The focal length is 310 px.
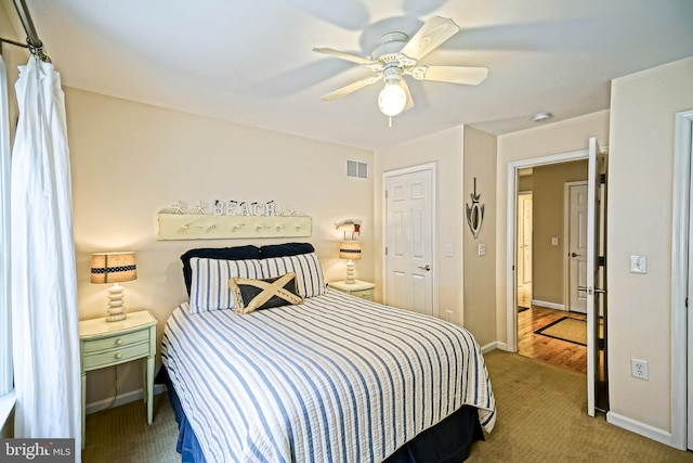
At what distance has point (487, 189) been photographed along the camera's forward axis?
11.2 ft

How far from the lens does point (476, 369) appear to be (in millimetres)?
1941

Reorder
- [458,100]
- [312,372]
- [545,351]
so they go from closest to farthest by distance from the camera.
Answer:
[312,372] → [458,100] → [545,351]

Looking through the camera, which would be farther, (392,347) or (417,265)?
(417,265)

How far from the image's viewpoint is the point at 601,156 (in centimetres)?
246

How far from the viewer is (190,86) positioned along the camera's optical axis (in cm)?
228

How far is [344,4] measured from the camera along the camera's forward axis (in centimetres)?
143

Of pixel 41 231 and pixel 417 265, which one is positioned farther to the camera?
pixel 417 265

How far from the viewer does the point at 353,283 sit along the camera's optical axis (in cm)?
367

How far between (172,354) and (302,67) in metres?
2.12

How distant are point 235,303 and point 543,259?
5.03 m

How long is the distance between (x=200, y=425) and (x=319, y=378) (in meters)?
0.67

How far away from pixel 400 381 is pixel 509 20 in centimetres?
187

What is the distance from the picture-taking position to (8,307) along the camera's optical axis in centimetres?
151

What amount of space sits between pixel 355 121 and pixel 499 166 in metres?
1.73

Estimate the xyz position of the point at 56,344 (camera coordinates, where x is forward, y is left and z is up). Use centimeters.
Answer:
(145, 136, -53)

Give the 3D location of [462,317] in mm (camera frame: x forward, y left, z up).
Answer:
(3162, -1189, -874)

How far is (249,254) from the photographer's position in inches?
112

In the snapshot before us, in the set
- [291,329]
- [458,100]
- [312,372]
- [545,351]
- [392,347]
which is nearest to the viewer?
[312,372]

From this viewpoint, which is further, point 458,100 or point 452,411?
point 458,100

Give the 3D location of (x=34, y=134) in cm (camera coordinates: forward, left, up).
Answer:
(142, 143, 44)

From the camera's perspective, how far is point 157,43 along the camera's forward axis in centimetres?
175

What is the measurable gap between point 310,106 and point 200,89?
2.80 feet
